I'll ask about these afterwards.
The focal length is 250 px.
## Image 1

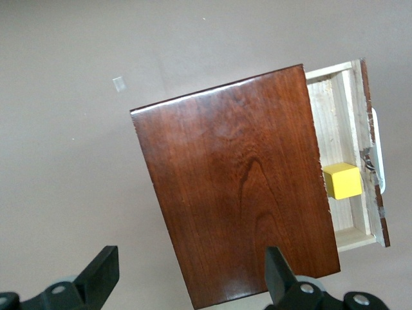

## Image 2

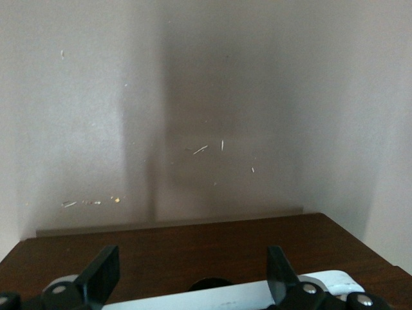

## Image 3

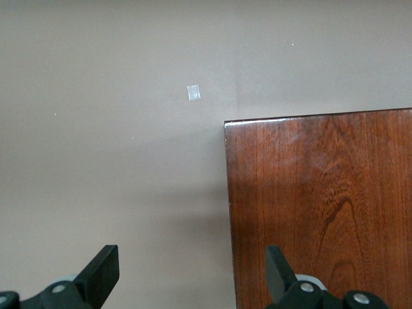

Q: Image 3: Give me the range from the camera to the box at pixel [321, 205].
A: 33.7 cm
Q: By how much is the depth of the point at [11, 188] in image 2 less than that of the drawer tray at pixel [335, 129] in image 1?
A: 22.6 cm
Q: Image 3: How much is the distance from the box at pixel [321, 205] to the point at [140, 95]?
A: 41.6 cm
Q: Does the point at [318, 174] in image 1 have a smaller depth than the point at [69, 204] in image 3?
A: Yes
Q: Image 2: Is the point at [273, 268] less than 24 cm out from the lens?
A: Yes
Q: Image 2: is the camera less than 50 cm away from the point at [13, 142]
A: Yes
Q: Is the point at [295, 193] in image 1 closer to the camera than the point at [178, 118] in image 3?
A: Yes
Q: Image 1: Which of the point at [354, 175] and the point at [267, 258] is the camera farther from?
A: The point at [354, 175]
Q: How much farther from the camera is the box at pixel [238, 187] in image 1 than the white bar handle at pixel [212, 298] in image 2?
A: 23.4 cm
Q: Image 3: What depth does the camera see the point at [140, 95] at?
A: 54.1 cm
